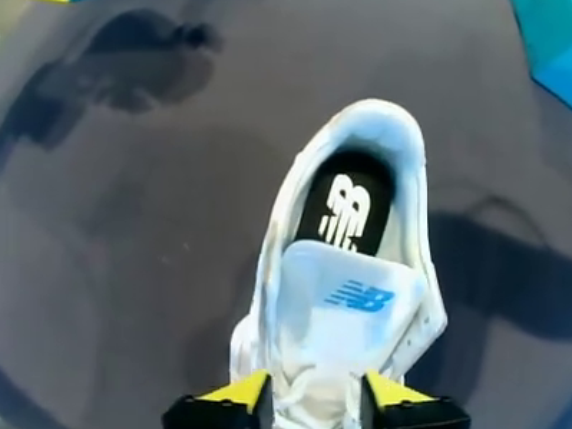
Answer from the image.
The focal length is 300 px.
Q: depth from camera for the surface at column 439, row 299
(in centimeters) No need to be exact.
A: 13 centimeters.
Q: depth from camera for the surface at column 435, row 43
(in centimeters) No need to be exact.
A: 30 centimeters.
Q: depth from camera for the surface at column 456, row 30
(in centimeters) No need to be exact.
A: 31 centimeters.
Q: depth from camera for the surface at column 436, row 23
(in centimeters) No need to be exact.
A: 31 centimeters.
Q: depth from camera for the surface at column 417, row 378
(in centimeters) No need to be exact.
A: 22 centimeters.
Q: depth from camera for the surface at column 509, row 172
(in centimeters) No need to be exact.
A: 26 centimeters.
Q: distance camera the surface at column 337, row 71
(in centimeters) No need to be exact.
A: 28 centimeters.
